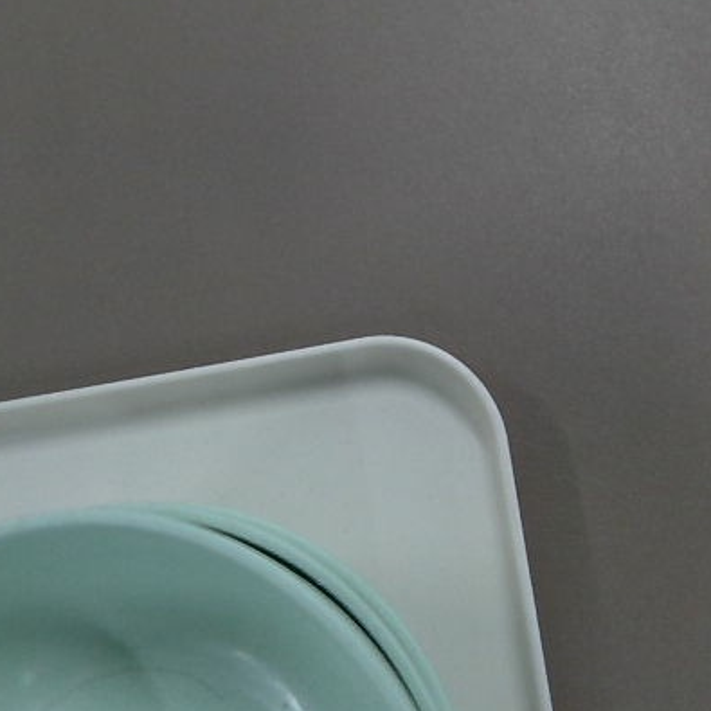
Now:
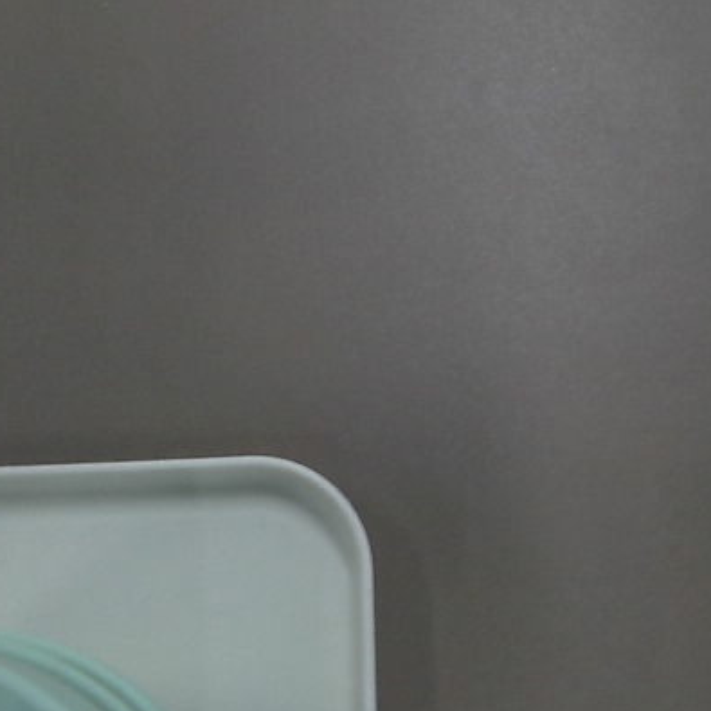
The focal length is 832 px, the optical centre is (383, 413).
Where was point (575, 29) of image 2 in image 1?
out of view
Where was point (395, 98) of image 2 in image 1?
out of view
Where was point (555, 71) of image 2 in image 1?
out of view
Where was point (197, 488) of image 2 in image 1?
[315, 379]
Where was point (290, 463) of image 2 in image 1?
[406, 339]
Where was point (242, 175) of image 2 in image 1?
[315, 52]
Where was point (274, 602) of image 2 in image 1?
[408, 483]
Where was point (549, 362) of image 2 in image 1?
[670, 197]
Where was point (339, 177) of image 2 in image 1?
[416, 36]
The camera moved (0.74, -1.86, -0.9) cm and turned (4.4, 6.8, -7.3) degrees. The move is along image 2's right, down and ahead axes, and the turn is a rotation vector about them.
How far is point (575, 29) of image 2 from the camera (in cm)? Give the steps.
Same point in image 1: out of view, so can't triangulate
Depth by eye ≈ 28.4 cm
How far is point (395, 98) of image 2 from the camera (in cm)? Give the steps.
Same point in image 1: out of view, so can't triangulate
Depth by eye ≈ 28.0 cm
